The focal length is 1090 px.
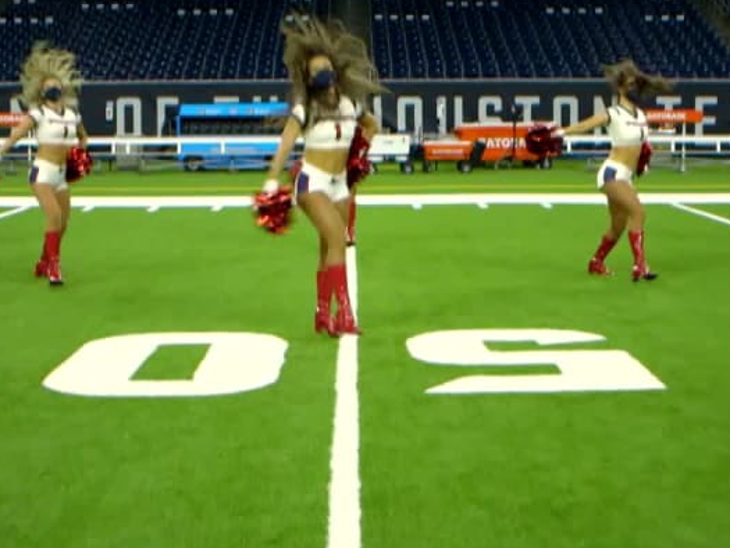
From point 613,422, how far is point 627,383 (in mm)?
926

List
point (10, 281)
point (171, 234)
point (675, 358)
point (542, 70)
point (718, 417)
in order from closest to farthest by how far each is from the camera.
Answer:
1. point (718, 417)
2. point (675, 358)
3. point (10, 281)
4. point (171, 234)
5. point (542, 70)

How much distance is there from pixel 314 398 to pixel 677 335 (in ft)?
10.7

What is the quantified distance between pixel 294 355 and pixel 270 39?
99.6 ft

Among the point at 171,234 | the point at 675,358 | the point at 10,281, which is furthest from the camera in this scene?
the point at 171,234

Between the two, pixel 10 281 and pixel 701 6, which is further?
pixel 701 6

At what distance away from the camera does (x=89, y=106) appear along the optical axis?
33326 millimetres

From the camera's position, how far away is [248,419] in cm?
613

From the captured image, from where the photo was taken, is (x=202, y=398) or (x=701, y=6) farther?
(x=701, y=6)

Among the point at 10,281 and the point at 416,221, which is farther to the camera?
the point at 416,221

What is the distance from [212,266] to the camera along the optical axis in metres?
12.2

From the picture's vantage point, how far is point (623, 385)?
270 inches

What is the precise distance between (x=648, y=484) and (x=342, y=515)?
1.44m

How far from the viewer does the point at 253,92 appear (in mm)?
33536

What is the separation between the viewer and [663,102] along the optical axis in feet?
113

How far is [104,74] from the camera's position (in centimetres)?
3516

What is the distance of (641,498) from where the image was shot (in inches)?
191

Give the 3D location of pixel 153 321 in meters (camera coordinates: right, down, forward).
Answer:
(-1.75, 0.39, 9.01)

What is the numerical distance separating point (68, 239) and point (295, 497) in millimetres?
10628

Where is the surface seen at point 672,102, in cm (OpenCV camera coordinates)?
(965, -541, 3422)

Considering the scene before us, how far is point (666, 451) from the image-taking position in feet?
18.1

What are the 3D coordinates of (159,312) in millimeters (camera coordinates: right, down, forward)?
(-1788, 329, 9446)

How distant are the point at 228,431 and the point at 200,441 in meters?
0.22
